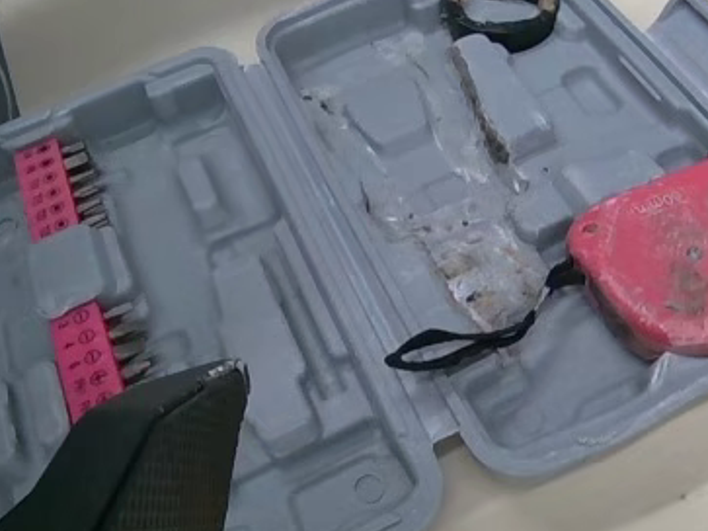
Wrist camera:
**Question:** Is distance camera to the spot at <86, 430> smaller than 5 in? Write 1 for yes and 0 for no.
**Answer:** 1

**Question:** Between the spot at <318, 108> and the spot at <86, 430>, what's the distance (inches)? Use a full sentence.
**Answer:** Between the spot at <318, 108> and the spot at <86, 430>, the distance is 9.1 in.

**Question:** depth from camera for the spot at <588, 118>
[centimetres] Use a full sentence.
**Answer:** Seen from the camera, the spot at <588, 118> lies at a depth of 26.1 cm.

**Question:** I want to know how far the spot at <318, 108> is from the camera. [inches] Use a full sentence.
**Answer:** The depth of the spot at <318, 108> is 11.5 in.

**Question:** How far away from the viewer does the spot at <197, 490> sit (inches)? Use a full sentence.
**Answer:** From the lens, the spot at <197, 490> is about 3.3 in away.

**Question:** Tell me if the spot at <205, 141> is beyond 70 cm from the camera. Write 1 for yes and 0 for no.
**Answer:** 0

